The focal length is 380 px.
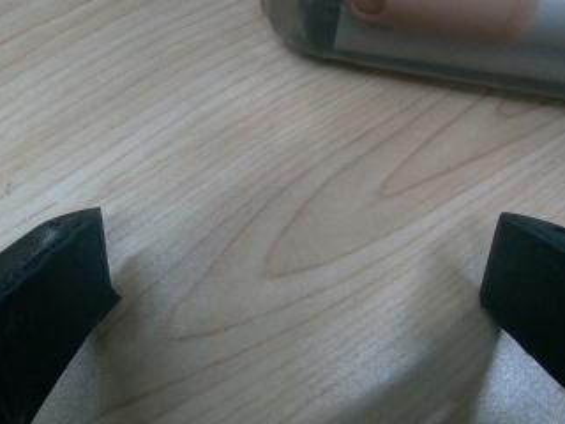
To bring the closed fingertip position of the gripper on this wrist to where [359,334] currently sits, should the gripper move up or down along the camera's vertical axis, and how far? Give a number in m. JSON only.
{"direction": "down", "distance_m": 0.023}

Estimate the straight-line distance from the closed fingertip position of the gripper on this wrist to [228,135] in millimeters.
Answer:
37

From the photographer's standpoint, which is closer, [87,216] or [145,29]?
[87,216]

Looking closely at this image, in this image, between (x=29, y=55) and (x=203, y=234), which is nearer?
(x=203, y=234)

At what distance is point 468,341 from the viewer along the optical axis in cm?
9.7

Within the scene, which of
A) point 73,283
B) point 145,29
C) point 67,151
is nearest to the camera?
point 73,283

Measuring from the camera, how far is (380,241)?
4.18 inches

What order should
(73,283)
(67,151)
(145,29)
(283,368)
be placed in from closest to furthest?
(73,283) < (283,368) < (67,151) < (145,29)

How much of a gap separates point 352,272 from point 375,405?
0.103ft

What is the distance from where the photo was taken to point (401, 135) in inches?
4.75

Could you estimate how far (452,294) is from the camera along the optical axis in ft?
0.333

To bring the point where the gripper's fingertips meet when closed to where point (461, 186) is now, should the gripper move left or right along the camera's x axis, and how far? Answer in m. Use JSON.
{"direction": "right", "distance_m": 0.049}

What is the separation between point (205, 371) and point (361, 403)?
37mm

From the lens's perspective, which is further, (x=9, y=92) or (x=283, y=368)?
(x=9, y=92)

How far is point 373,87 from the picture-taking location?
12.8cm

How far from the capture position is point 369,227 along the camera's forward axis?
0.108m

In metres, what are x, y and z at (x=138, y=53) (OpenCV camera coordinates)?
(-0.050, -0.054, 0.129)

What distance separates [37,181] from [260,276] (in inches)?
2.80

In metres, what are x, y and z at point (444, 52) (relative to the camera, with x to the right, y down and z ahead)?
(0.048, -0.048, 0.116)

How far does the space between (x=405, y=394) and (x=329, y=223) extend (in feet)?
0.150

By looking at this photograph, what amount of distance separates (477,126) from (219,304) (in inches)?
3.78

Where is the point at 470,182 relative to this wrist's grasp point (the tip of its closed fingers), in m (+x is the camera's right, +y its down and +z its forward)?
(0.052, -0.016, 0.001)

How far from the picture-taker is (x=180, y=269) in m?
0.100

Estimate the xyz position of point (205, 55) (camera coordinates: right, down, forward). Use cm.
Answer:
(-2.6, -5.4, 13.0)

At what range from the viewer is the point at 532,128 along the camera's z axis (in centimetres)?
12.4

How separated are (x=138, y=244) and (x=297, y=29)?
3.30 inches

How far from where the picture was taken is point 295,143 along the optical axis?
4.62 inches
